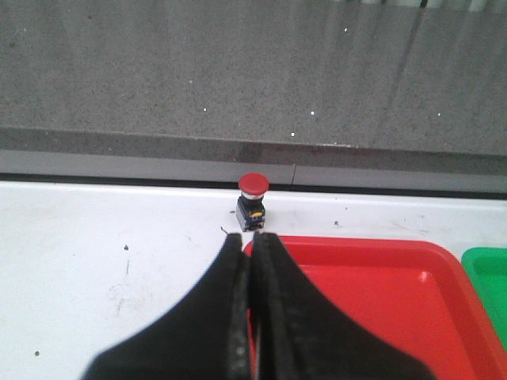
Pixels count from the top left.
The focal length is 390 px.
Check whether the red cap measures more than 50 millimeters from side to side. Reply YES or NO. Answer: NO.
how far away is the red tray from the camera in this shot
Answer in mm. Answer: Depth: 462 millimeters.
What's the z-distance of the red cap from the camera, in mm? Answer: Roughly 481 millimeters from the viewpoint.
